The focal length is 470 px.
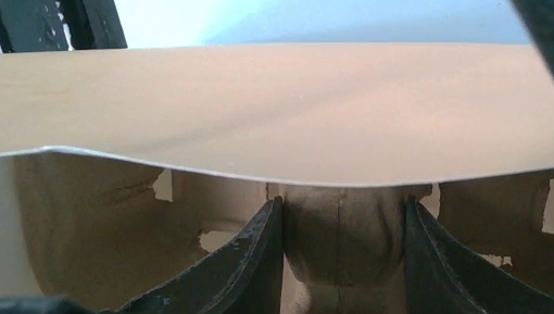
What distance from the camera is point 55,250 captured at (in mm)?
170

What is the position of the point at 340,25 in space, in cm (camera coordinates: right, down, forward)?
(4.3, -8.7, 30.9)

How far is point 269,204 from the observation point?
136 mm

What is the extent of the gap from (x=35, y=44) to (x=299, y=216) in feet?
0.91

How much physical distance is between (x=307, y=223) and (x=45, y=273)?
3.66 inches

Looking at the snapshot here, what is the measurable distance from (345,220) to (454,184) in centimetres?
5.1

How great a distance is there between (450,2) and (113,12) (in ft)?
0.74

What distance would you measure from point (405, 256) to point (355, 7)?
0.22m

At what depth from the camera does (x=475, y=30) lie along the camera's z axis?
0.966 feet

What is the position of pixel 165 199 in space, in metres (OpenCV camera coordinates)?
(-0.043, 0.017, 0.194)

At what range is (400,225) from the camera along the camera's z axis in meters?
0.14

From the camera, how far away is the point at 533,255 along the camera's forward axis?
162 millimetres

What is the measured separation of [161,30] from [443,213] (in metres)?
0.24

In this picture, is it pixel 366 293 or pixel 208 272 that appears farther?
pixel 366 293

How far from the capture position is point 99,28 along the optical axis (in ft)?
1.11

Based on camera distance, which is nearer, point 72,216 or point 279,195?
point 279,195

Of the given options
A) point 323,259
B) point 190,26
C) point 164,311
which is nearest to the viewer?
point 164,311

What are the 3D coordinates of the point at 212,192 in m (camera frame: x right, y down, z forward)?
(-0.024, 0.014, 0.188)

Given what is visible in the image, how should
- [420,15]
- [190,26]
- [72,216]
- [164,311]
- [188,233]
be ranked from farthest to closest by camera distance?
1. [190,26]
2. [420,15]
3. [188,233]
4. [72,216]
5. [164,311]

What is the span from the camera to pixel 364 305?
0.15 m

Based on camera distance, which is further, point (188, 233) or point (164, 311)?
point (188, 233)

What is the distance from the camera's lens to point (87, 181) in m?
0.17

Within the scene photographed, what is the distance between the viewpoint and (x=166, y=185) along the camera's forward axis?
0.19 metres
